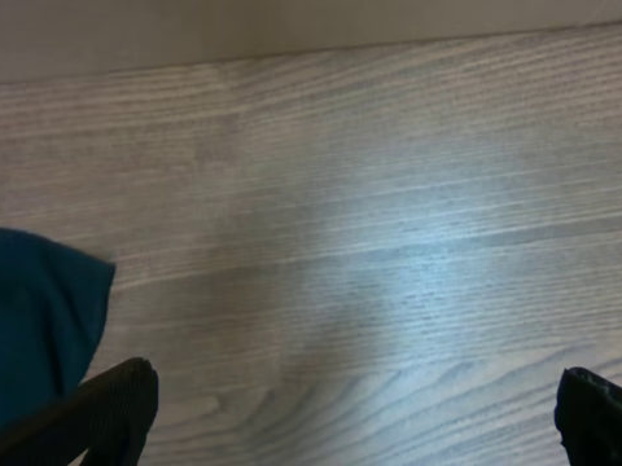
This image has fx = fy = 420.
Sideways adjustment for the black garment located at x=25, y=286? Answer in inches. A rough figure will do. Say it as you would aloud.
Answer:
left: nine inches
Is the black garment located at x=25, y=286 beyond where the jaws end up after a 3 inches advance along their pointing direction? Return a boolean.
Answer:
true
